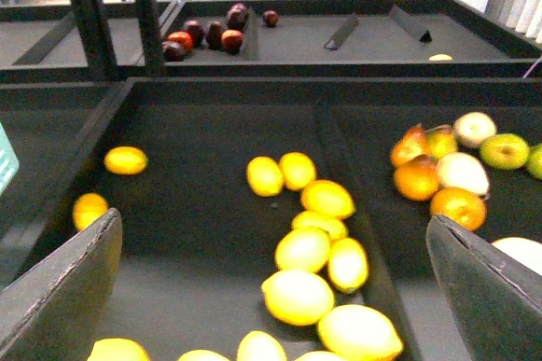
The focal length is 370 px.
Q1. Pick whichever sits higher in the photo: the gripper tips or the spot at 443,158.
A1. the spot at 443,158

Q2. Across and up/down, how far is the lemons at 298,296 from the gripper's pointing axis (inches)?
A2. right: 2.4 in / down: 13.0 in

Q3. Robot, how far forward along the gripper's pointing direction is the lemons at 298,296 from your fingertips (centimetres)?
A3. 22.8 cm

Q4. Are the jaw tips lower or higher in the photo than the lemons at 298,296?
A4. higher

